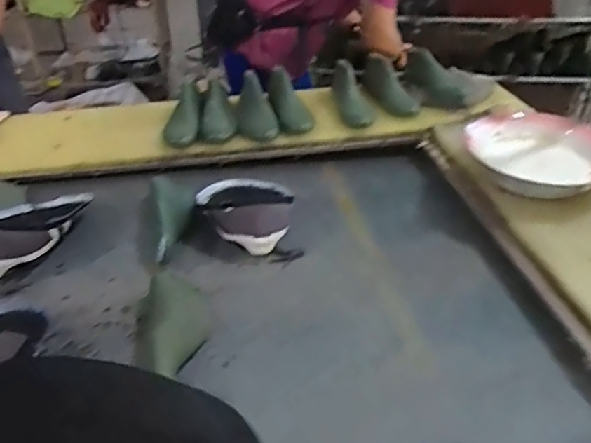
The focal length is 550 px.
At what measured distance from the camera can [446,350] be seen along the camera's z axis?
783 millimetres

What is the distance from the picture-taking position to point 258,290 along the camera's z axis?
85.3 centimetres

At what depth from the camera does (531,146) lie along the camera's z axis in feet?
3.39

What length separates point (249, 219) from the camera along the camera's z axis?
2.822 ft

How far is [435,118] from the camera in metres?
1.20

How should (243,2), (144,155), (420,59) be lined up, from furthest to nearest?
(243,2) > (420,59) > (144,155)

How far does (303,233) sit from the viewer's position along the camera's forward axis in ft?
3.13

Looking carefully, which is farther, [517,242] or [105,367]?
[517,242]

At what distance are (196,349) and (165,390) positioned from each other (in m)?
0.39

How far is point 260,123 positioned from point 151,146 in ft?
0.76

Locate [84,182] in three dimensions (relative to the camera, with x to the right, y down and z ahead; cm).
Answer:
(-42.6, -7.9, 107.8)

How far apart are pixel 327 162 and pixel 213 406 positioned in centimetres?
87.1

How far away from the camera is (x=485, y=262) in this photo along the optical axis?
918 millimetres

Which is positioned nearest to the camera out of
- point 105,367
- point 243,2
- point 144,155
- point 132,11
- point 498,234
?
point 105,367

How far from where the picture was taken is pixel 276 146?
1128 mm

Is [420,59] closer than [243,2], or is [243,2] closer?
[420,59]

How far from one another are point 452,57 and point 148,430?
203.0 centimetres

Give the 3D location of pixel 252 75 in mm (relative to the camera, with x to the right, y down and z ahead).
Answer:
(-93, -318, 1187)

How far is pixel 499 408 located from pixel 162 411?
513mm

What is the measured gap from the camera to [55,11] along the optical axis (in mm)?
2521

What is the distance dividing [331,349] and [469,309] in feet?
0.72

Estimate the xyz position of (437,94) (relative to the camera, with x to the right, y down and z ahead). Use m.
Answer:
(0.306, -0.274, 1.206)

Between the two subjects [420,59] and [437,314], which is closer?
[437,314]
